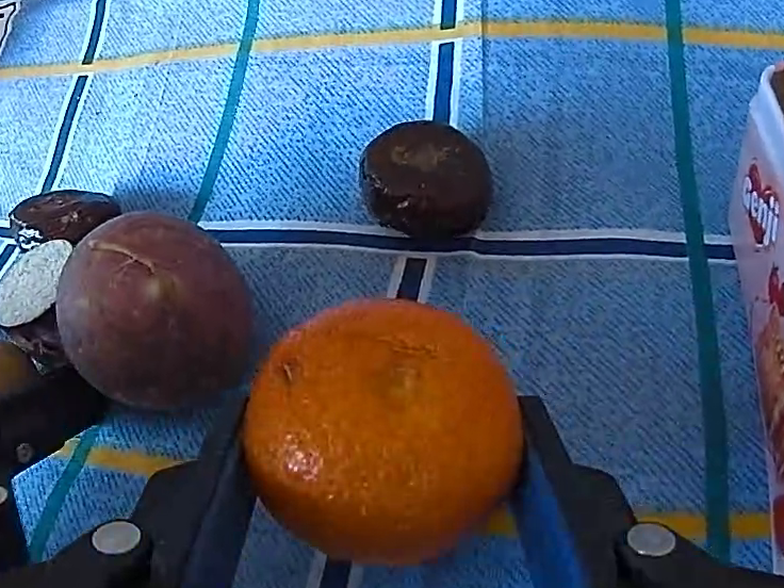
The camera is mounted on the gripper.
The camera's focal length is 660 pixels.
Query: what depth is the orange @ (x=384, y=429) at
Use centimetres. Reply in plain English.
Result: From the lens, the orange @ (x=384, y=429) is about 9.3 centimetres away.
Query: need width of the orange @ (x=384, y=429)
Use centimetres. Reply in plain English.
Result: The breadth of the orange @ (x=384, y=429) is about 4.5 centimetres.
